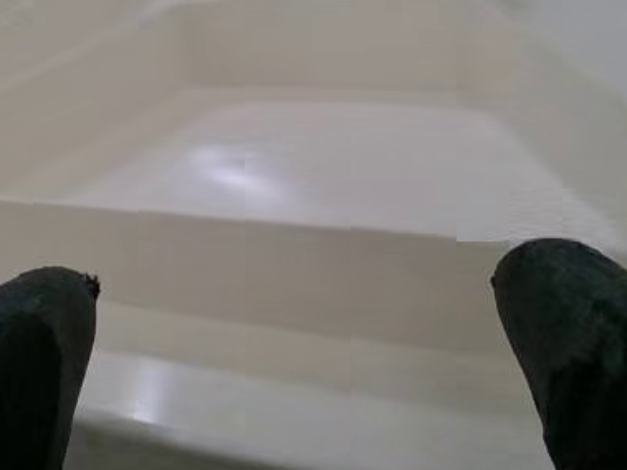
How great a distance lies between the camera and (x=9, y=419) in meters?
0.069

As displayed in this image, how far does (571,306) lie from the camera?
8.5cm

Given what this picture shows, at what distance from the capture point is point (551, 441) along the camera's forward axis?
3.46 inches

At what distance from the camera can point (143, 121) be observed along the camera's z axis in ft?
0.798

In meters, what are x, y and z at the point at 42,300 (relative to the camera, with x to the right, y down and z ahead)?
(-0.034, 0.008, 0.081)

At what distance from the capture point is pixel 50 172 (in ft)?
0.728

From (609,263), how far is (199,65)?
0.200 metres

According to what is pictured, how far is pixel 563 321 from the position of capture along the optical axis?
0.282 ft

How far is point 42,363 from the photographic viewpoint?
0.077 m

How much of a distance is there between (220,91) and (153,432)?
17.4 centimetres

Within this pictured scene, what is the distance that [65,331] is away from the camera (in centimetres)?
8.5

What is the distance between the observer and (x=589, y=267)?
8.9 cm

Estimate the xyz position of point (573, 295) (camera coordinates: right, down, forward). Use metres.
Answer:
(0.031, 0.007, 0.086)

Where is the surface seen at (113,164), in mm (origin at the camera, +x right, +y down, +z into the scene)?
(-70, -25, 227)
